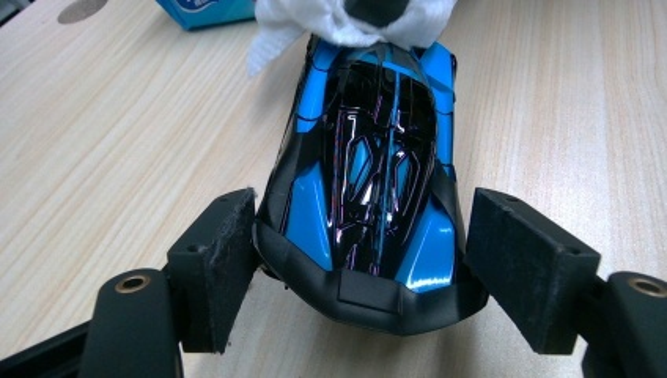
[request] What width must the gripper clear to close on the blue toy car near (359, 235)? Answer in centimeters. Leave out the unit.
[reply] 5.7
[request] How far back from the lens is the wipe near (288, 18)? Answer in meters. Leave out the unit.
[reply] 0.133
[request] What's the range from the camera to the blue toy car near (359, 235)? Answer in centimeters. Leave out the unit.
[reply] 8.6
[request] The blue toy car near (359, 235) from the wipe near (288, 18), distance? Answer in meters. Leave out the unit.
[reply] 0.094
